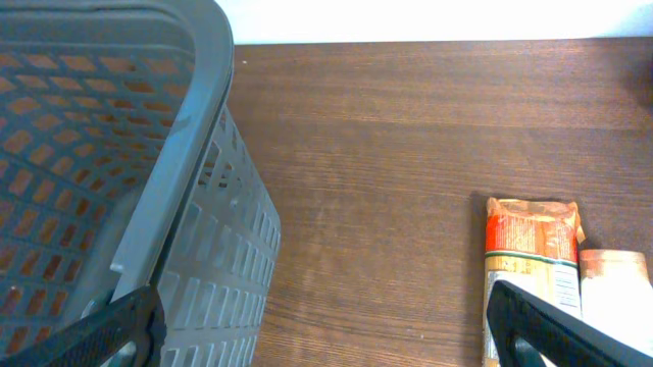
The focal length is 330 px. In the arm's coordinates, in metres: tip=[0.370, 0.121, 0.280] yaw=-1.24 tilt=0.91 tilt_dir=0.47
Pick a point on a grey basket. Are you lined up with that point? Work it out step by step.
Grey basket: at (92, 207)
Where the gripper would land if lowered vertically: (372, 329)
Error right in the picture ~ -0.337 m
Error up in the picture ~ 0.135 m
Picture right, in the arm's axes = (cos(yaw), sin(yaw)) = (cos(-1.24), sin(-1.24)) = (0.325, -0.946)
Picture up, in the arm's axes = (-sin(yaw), cos(yaw)) = (0.946, 0.325)
Move = error right * picture right + error up * picture up = -0.337 * (0.325, -0.946) + 0.135 * (0.946, 0.325) = (0.018, 0.363) m
Target = tip + move = (0.370, 0.121) + (0.018, 0.363) = (0.388, 0.484) m
Distance to move = sqrt(0.018**2 + 0.363**2) = 0.363 m
Lined up (within 0.02 m)? 0.363 >= 0.02, so no
